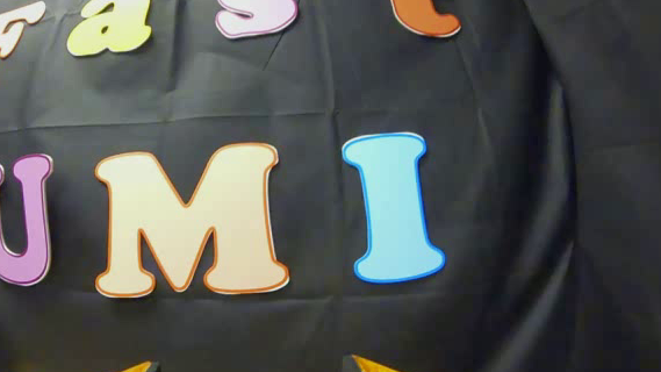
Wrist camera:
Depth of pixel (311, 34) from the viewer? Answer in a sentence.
From where the picture was taken, pixel (311, 34) is about 745 mm away.
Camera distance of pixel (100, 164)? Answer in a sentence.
The camera sees pixel (100, 164) at a depth of 615 mm.
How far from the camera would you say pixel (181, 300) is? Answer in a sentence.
Pixel (181, 300) lies at roughly 602 mm from the camera.
